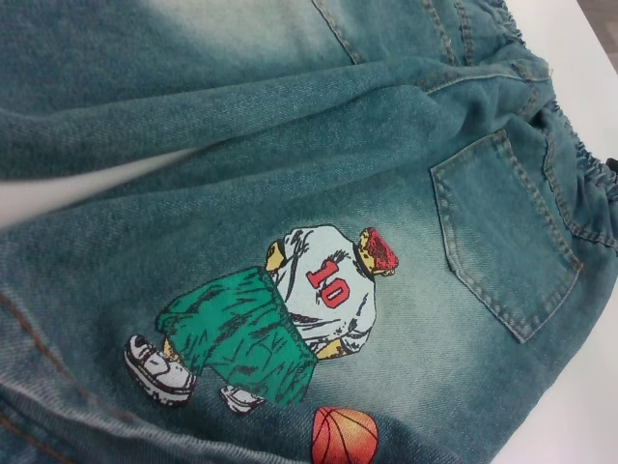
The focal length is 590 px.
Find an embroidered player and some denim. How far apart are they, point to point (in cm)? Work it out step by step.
Embroidered player: pixel (261, 324), depth: about 22.6 cm
Denim: pixel (408, 120), depth: about 29.6 cm
Offset in the image plane: about 11.6 cm
Depth offset = 29.6 - 22.6 = 7.0 cm
Total distance = sqrt(offset in the image plane^2 + depth offset^2) = sqrt(11.6^2 + 7.0^2) = 13.5 cm
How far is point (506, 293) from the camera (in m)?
0.35
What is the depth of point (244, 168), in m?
0.24
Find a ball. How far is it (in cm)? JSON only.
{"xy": [344, 439], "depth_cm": 22.4}
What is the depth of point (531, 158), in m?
0.43
